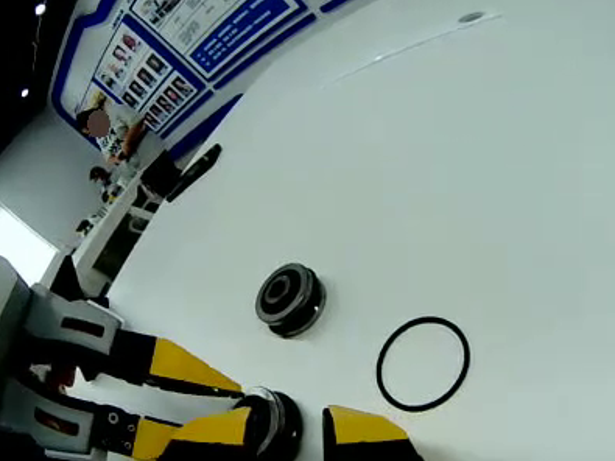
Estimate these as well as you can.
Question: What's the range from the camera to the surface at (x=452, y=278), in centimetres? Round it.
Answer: 15 centimetres.

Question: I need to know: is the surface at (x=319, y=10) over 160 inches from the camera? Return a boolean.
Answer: False

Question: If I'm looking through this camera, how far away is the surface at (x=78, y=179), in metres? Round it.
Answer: 3.57 metres.

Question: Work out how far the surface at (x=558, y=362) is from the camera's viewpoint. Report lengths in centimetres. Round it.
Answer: 9 centimetres.

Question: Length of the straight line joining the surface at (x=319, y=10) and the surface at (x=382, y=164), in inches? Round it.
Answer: 84 inches.

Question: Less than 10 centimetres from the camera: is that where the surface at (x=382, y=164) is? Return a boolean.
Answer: False

